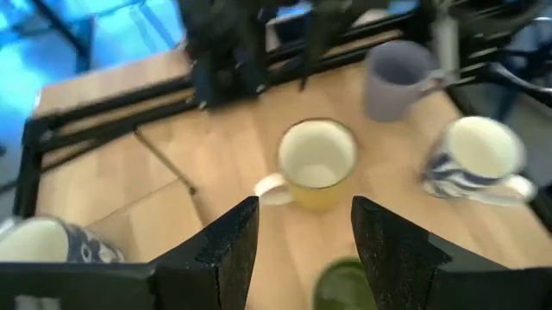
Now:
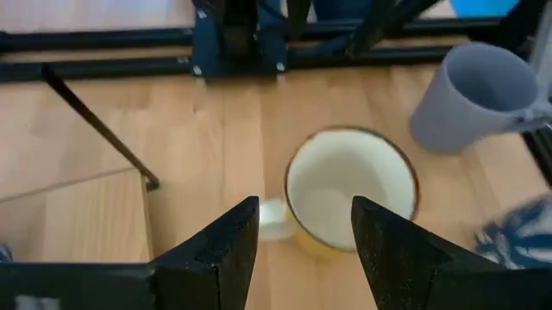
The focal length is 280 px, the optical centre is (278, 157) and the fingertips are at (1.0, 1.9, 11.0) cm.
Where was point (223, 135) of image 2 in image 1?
[231, 146]
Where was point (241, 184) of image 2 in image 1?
[252, 177]
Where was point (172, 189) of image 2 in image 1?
[205, 191]
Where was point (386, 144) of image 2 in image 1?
[336, 125]
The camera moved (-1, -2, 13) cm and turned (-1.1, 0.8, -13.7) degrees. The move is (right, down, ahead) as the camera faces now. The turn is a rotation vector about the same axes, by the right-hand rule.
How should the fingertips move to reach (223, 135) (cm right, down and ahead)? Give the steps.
Same point in image 1: (231, 146)
Lens distortion: small
With the camera's turn undone = (231, 146) rotated by (1.1, -0.8, 13.7) degrees = (232, 129)
Shift in x = 232 − 223 = 9 px, too small to triangulate
Estimated depth ≈ 34.2 cm
Right of the camera = (x − centre x) × depth / focal length = (223 − 278) × 34.2 / 280 = -6.7 cm
Down from the camera = (y − centre y) × depth / focal length = (135 − 157) × 34.2 / 280 = -2.7 cm
Offset = (right, down, depth) − fingertips = (-6.7, -2.7, 34.2) − (1.0, 1.9, 11.0) = (-7.7, -4.6, 23.2) cm
Would closing now pinch that exact spot? no
